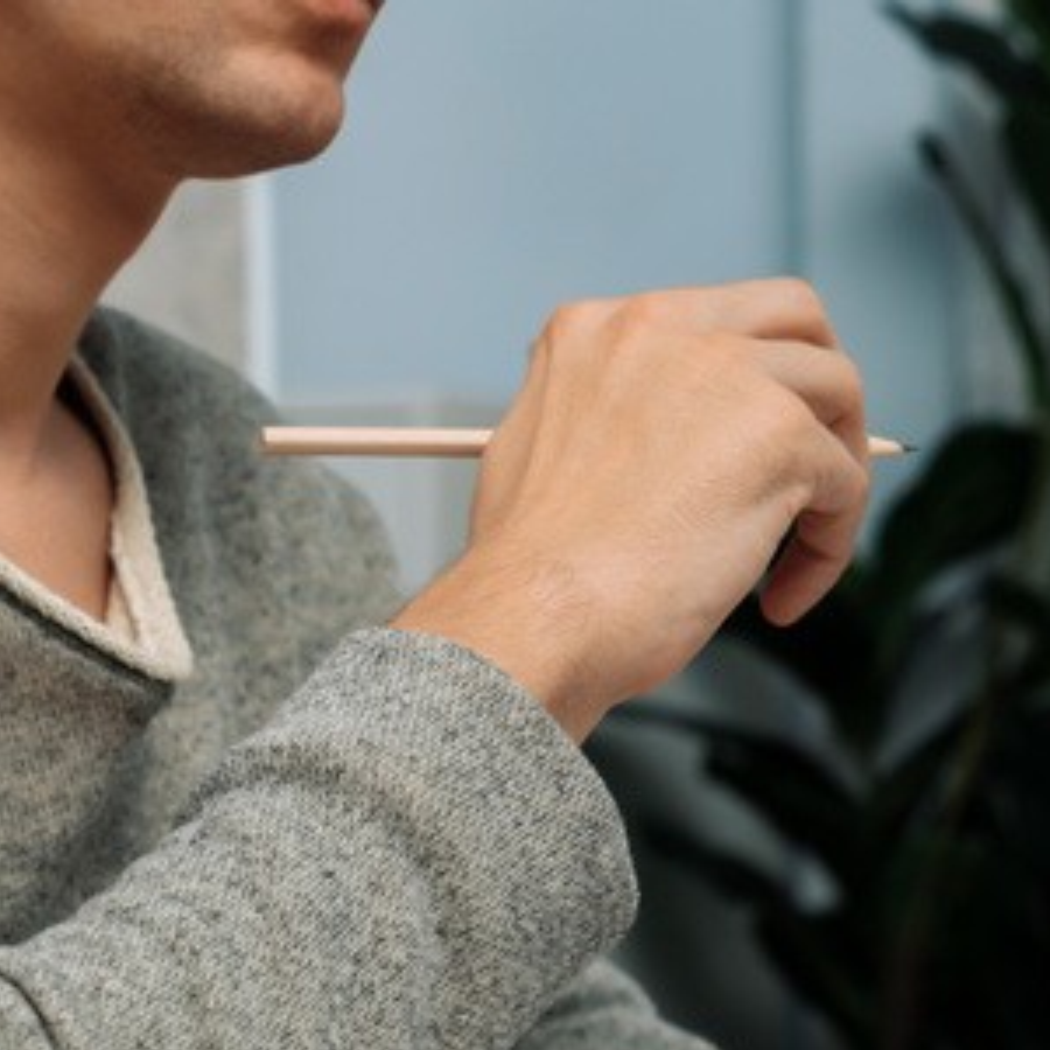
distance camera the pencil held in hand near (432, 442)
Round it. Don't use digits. One hundred twenty-eight centimetres.
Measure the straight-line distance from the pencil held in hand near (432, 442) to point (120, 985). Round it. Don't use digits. Twenty-four centimetres.
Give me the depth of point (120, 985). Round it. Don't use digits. One hundred nine centimetres.
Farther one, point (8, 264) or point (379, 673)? Point (8, 264).
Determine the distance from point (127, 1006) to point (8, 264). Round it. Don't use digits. Thirty-six centimetres.
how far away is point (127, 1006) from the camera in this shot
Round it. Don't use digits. One hundred nine centimetres.
